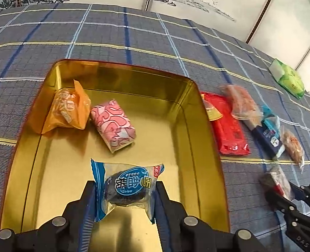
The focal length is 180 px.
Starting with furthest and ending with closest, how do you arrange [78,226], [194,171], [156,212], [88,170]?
[194,171], [88,170], [156,212], [78,226]

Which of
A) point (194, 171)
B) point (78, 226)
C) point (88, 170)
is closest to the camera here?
point (78, 226)

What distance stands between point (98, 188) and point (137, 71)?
15.6cm

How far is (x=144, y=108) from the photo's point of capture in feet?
0.80

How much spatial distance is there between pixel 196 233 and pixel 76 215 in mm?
55

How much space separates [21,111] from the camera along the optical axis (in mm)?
185

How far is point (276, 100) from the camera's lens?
417mm

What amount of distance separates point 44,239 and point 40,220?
0.10 m

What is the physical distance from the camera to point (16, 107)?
0.18 metres

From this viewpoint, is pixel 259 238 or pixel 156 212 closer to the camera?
pixel 156 212

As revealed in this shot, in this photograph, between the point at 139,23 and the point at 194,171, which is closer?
the point at 194,171

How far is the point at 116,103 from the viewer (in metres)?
0.20

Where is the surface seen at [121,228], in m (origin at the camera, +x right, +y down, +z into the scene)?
(-0.029, 0.094, 0.150)

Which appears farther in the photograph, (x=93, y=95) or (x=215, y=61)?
(x=215, y=61)

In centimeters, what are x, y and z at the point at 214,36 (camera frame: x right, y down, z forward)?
(20.6, -29.4, 54.0)

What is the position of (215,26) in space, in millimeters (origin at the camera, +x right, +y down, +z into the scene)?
(280, -435, 697)

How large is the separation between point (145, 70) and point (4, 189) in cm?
19.4

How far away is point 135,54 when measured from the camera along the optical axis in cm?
32.2

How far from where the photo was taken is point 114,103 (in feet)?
0.65

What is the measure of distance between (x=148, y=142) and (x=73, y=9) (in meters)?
0.46

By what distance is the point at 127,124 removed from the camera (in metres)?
0.19

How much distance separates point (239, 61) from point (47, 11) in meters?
0.56

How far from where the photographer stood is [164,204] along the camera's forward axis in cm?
9.0
